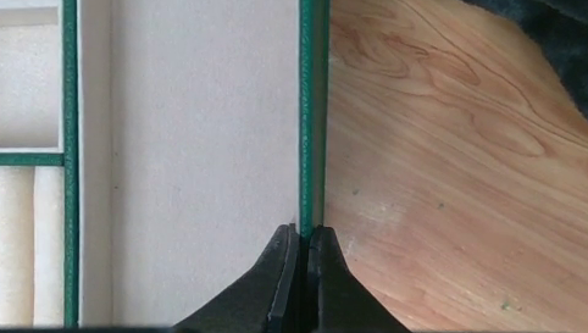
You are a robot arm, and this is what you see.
Prompt: From the camera, how far is the point at (176, 114)?
1) 9 cm
2) 16 cm
Response: 2

Prompt: From the camera, how far is the point at (282, 247)?
1) 4 cm
2) 6 cm
3) 9 cm
4) 12 cm
Response: 4

Prompt: From the camera, how far is the point at (28, 309)?
1) 16 cm
2) 8 cm
3) 33 cm
4) 4 cm
Response: 1

Prompt: From the camera, how far is the point at (456, 234)?
1) 44 cm
2) 27 cm
Response: 2

